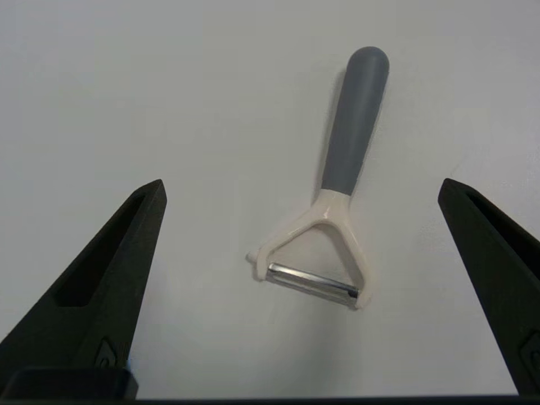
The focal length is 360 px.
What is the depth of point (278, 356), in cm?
21.1
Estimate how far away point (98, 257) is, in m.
0.089
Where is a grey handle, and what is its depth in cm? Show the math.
Position in the image: (368, 65)
Edge pixels: (337, 190), (373, 46)
Size in the image = √((373 - 337)² + (190 - 46)²) = 148 px
Actual size ≈ 8.3 cm
Depth = focal length · actual size / size in the image = 360 · 8.3 / 148 = 20.2 cm
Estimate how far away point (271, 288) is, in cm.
21.7
